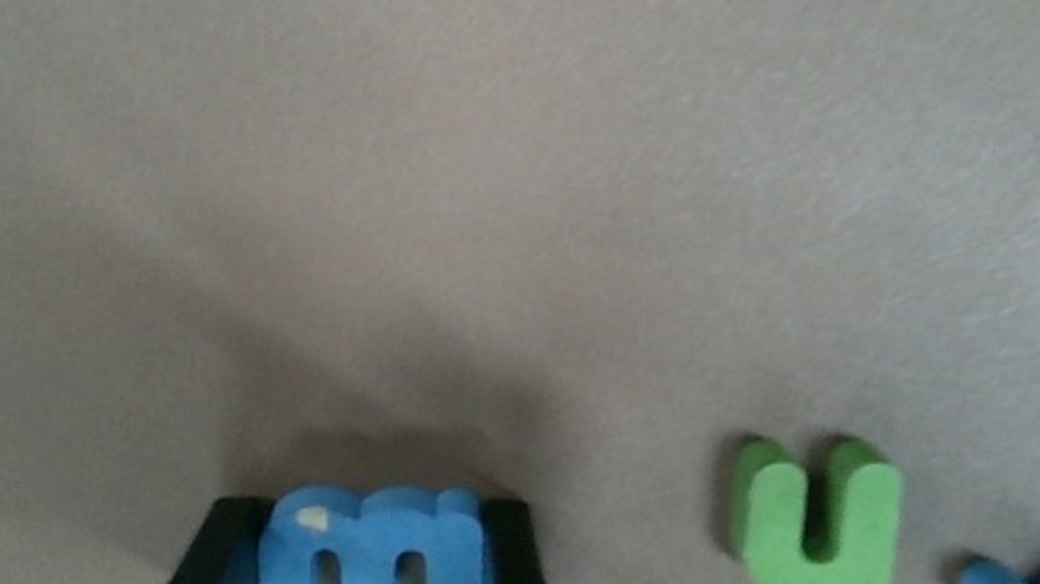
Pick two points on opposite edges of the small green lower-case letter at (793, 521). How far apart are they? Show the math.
Real size ≈ 2.5 cm
Endpoints: (733, 521), (899, 521)
Apparent size = 899 - 733 = 166 px
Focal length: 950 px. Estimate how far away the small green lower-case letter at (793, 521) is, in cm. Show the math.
Distance from the camera = focal length · real size / apparent size = 950 · 2.5 / 166 = 14.3 cm
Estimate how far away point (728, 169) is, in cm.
14.1
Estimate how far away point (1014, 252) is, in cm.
14.2
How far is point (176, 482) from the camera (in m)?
0.156
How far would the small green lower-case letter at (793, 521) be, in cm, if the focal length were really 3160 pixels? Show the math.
Distance from the camera = focal length · real size / apparent size = 3160 · 2.5 / 166 = 47.6 cm
